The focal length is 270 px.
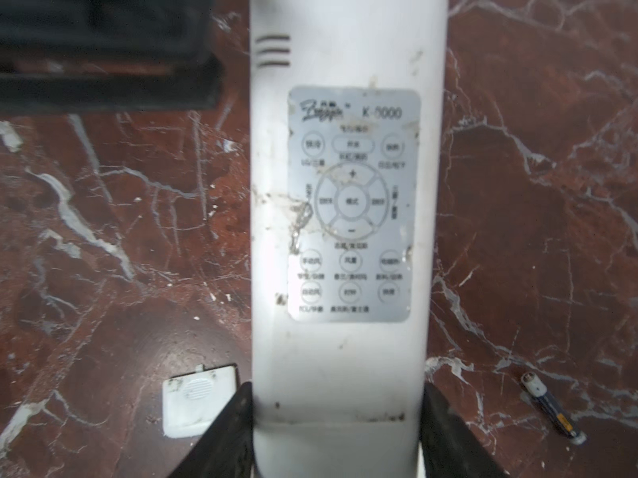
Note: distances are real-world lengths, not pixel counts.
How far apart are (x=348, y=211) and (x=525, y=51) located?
0.255m

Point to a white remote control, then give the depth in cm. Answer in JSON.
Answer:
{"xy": [345, 207], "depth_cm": 7.3}

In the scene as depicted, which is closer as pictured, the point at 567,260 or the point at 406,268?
the point at 406,268

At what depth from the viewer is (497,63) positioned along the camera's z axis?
21.3 centimetres

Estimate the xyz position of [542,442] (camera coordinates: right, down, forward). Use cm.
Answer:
(14.4, 12.2, 16.3)

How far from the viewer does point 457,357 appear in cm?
17.5

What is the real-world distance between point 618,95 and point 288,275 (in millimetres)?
299

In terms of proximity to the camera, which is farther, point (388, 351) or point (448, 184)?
point (448, 184)

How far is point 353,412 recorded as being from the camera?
78 millimetres

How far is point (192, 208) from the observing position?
8.31 inches

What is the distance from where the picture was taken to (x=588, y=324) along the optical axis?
0.566 ft

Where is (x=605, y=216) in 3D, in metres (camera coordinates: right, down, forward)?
(0.209, -0.016, 0.185)

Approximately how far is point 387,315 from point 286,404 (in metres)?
0.038

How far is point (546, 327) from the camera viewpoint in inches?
6.85

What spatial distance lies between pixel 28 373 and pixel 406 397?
26.2 centimetres

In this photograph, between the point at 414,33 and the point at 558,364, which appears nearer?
the point at 414,33

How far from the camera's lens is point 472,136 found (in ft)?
0.668

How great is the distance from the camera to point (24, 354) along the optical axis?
20.1 cm
